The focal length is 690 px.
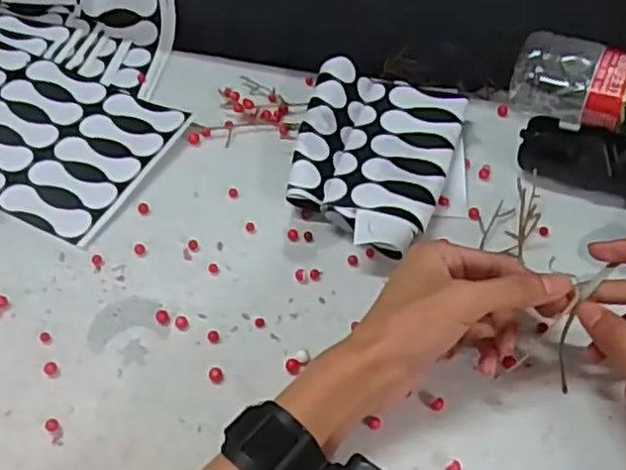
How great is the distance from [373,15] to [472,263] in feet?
0.97

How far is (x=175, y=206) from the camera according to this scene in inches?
19.79

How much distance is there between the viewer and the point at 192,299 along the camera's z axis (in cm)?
45.6

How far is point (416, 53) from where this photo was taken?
0.60 m

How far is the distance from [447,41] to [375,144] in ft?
0.47

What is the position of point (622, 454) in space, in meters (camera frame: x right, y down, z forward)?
(0.175, 0.124, 0.388)

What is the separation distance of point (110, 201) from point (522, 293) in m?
0.29

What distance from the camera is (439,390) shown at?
0.41 m

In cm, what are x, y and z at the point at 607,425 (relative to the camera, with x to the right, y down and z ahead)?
(17.2, 11.1, 39.9)

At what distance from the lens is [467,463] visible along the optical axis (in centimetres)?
38.4

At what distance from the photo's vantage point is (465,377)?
1.367ft

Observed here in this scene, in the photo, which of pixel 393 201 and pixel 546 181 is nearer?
pixel 393 201

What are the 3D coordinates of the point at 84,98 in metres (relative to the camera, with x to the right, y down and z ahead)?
(-0.186, -0.111, 0.572)

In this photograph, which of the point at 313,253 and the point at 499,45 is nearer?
the point at 313,253

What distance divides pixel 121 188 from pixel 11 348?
138 millimetres

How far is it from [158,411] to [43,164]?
0.747ft

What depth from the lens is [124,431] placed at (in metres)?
0.40

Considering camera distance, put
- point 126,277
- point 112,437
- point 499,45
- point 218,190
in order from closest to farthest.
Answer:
1. point 112,437
2. point 126,277
3. point 218,190
4. point 499,45

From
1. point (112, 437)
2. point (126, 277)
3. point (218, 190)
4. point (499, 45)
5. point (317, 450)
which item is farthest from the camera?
point (499, 45)

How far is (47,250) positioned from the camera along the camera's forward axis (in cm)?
47.5

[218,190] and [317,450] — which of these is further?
[218,190]

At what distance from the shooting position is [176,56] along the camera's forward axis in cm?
60.9

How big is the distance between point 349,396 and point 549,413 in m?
0.13
